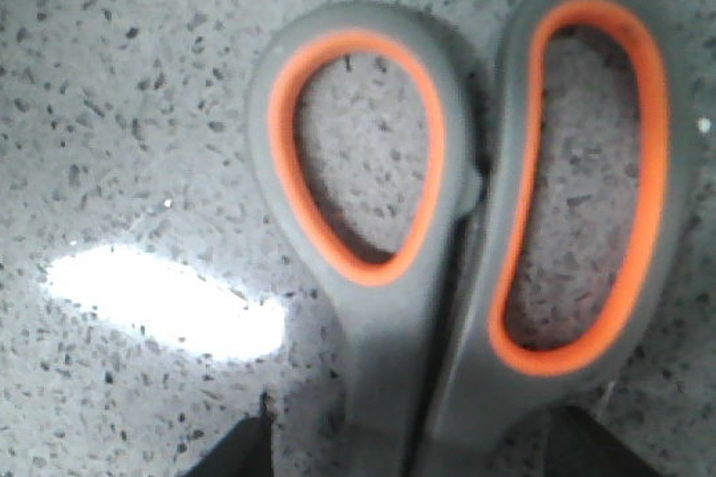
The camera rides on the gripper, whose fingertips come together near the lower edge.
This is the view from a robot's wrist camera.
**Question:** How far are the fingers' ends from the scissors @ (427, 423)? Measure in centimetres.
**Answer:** About 0.7cm straight-line.

